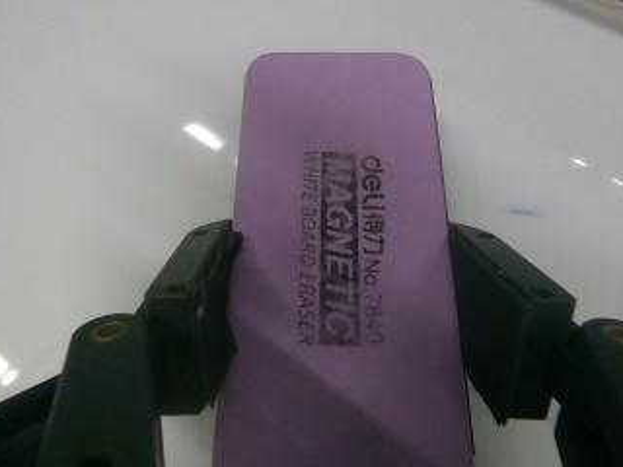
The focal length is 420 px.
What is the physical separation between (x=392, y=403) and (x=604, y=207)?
0.333 ft

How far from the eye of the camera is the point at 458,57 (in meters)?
0.15

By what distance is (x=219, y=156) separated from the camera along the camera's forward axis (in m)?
0.14

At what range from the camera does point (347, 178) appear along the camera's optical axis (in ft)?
0.29

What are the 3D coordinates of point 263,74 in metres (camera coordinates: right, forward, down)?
(-0.011, 0.097, -0.037)

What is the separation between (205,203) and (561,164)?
0.373 feet

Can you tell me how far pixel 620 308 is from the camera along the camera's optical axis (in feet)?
0.40

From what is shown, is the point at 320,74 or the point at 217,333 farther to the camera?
the point at 320,74

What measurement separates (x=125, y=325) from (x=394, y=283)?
4.9 cm

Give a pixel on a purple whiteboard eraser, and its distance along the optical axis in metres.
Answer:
[341, 242], 0.085 metres

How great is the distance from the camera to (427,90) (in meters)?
0.10

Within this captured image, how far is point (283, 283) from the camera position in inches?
3.26

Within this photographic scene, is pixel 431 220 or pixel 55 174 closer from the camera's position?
pixel 431 220

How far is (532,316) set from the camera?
0.212 ft

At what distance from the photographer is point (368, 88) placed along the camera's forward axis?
9.6 cm

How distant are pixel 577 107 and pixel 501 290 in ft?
0.35

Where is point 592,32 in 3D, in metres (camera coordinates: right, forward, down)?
(0.102, 0.157, -0.074)

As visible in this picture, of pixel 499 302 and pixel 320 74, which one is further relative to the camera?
pixel 320 74
